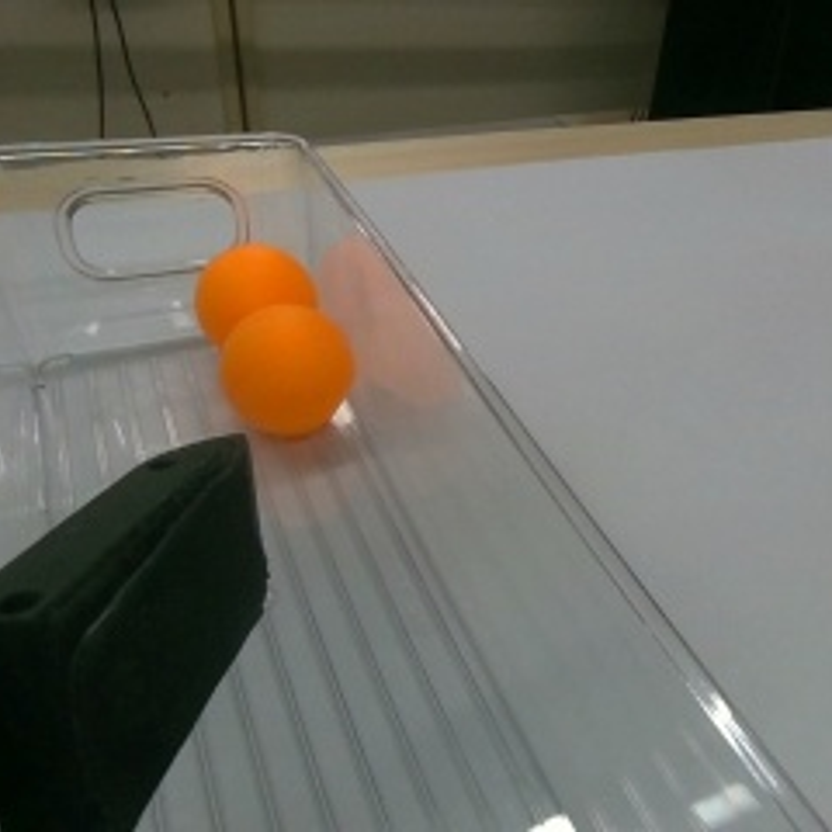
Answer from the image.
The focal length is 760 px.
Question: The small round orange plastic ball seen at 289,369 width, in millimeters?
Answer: approximately 37mm

